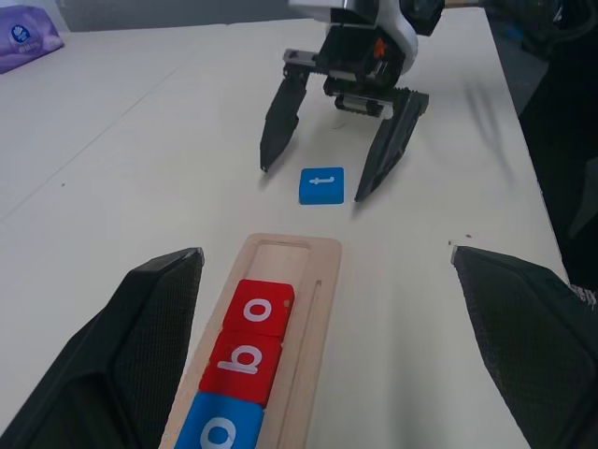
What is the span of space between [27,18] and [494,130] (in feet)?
2.19

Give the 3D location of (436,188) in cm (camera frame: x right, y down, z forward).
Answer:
(9.3, -2.5, 24.8)

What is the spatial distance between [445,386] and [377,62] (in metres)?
0.18

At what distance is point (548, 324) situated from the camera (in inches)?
2.62

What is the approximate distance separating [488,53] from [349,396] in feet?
1.29

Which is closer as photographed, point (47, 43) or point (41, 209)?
point (41, 209)

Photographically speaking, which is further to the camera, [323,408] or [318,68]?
[318,68]

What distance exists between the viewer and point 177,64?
0.48 metres

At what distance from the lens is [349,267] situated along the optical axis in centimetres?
21.0

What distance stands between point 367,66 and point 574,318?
0.19 meters

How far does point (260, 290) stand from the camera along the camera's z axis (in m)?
0.19

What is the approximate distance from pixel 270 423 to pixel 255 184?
16.7 cm

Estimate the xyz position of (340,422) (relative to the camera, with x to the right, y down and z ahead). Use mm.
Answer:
(17, 81, 153)

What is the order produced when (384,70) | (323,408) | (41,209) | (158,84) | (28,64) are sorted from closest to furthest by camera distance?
(323,408) → (384,70) → (41,209) → (158,84) → (28,64)

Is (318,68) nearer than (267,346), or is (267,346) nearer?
(267,346)

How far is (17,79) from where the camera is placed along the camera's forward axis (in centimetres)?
52.4

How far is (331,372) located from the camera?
0.550 feet

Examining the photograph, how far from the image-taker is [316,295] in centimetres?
19.6

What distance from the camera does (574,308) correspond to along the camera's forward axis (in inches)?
2.59

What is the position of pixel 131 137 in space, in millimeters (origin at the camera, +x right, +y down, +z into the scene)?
(-160, -84, 351)

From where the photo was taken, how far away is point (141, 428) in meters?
0.07

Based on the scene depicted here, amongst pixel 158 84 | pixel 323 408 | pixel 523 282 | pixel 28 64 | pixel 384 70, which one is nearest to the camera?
pixel 523 282

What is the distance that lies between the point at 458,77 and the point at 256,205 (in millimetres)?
252
